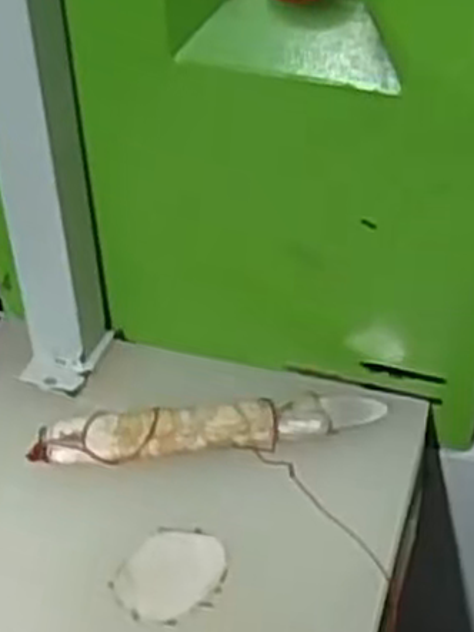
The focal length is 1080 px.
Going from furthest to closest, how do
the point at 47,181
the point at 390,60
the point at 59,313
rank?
1. the point at 59,313
2. the point at 47,181
3. the point at 390,60

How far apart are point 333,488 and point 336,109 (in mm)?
181

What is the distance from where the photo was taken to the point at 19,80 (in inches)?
17.43

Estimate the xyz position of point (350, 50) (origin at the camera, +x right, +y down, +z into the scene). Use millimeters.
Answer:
(45, -106, 438)

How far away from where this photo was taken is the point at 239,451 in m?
0.504

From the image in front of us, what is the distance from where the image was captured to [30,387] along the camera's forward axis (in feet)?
1.785

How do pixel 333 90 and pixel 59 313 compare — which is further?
pixel 59 313

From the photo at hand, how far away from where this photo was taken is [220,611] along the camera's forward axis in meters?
0.452

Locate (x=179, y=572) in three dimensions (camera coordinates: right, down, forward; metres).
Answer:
(-0.025, 0.111, 0.463)

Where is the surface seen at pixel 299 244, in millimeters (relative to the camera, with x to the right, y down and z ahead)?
(29, -33, 511)

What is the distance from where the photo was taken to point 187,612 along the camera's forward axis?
0.449 meters

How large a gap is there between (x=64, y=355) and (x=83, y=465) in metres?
0.074

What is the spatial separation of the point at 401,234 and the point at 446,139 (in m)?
0.059

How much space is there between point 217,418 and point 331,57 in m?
0.176

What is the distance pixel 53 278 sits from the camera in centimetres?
52.1

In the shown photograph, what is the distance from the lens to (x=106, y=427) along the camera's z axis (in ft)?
1.667

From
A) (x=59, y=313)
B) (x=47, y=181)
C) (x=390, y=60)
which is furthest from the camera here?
(x=59, y=313)

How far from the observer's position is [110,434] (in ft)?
1.662

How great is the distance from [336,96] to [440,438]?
20.0cm

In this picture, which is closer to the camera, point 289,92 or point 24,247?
point 289,92

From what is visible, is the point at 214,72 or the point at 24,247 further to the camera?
the point at 24,247

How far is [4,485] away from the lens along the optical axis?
49.6cm

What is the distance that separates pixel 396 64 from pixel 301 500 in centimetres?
19.1
